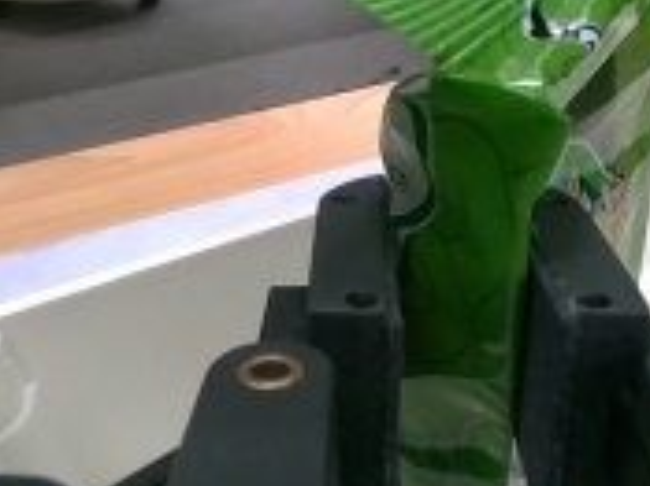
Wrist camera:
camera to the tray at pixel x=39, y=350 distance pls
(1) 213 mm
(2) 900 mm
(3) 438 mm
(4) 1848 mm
(1)
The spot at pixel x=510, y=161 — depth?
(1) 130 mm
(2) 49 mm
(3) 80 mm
(3)
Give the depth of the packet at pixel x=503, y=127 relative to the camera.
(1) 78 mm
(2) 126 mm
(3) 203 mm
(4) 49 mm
(1)
